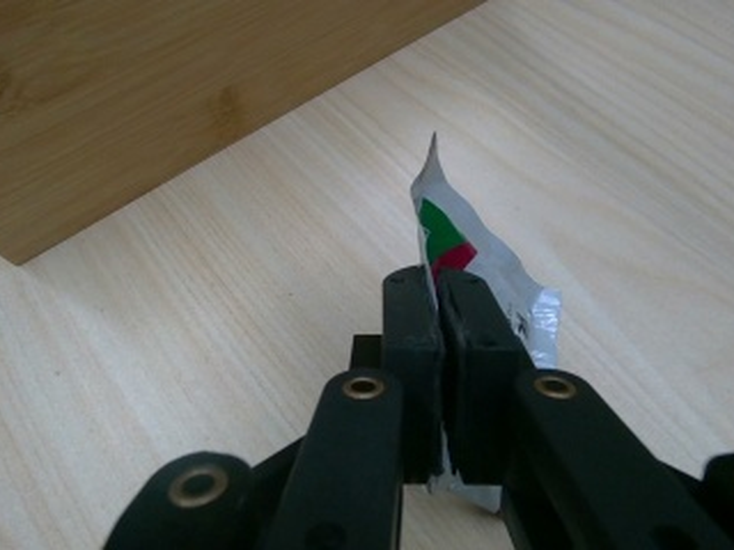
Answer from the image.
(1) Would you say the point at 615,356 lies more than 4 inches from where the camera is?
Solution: Yes.
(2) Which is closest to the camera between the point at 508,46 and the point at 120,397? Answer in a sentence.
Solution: I'd say the point at 120,397.
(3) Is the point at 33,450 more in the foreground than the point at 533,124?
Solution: Yes.
